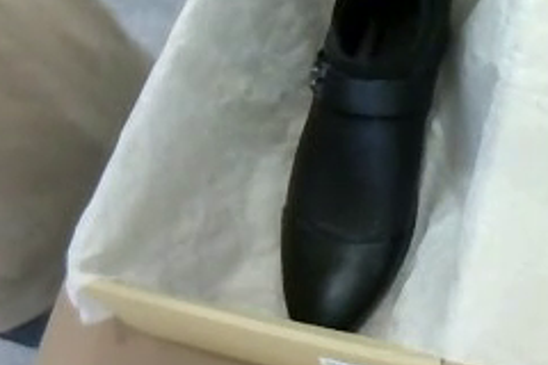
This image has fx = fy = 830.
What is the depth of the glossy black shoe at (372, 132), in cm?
52.3
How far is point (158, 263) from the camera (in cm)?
48.9
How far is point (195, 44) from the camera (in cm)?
50.9
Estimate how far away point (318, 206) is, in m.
0.506
